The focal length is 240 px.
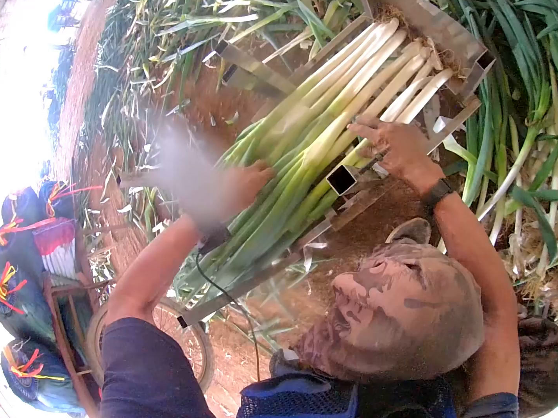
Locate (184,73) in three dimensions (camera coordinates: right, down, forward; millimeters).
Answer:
(-461, -655, 967)

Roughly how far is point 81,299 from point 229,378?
38.29 inches

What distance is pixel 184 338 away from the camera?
1306 mm

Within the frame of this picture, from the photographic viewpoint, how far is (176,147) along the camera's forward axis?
105.7 cm

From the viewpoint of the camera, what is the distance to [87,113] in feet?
6.03

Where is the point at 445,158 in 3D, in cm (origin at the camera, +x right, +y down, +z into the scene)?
(45.0, -13.3, 52.4)

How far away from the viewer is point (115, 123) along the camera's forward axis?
1.43 meters

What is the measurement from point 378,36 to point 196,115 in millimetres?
833

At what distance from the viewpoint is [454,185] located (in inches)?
20.54

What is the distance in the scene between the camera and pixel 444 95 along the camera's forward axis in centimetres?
50.5

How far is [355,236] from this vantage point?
27.00 inches

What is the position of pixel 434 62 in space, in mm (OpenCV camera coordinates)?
(319, -296, 342)

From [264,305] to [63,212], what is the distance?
3.911 feet

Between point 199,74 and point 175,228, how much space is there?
894 millimetres

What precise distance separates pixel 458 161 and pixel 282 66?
68.7 cm

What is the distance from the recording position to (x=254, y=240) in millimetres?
502

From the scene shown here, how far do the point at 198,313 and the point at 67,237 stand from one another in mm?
991

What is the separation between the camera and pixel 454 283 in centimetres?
14.9
